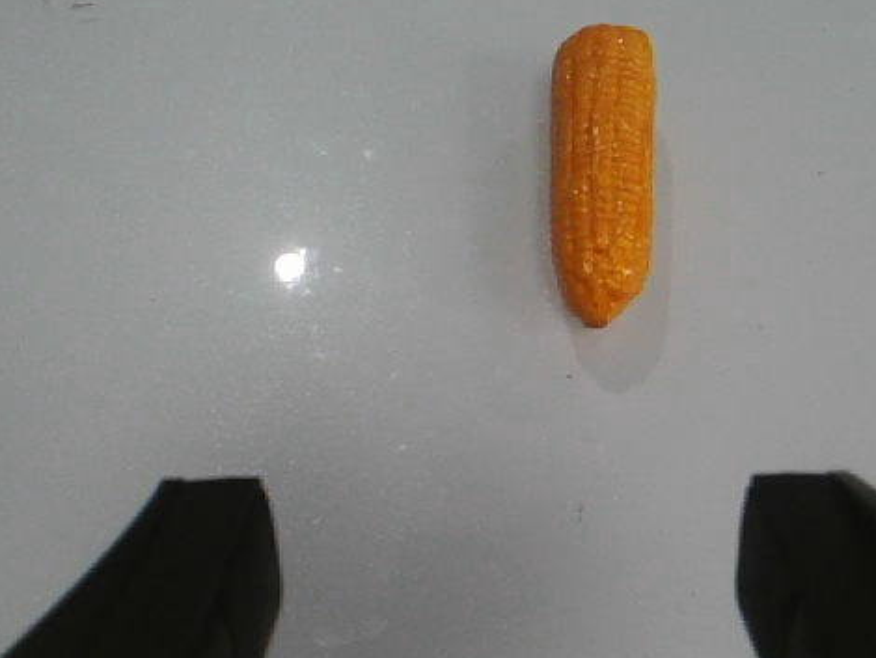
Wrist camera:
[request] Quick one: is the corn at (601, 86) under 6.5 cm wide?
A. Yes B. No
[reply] A
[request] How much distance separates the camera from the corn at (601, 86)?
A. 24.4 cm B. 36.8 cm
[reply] B
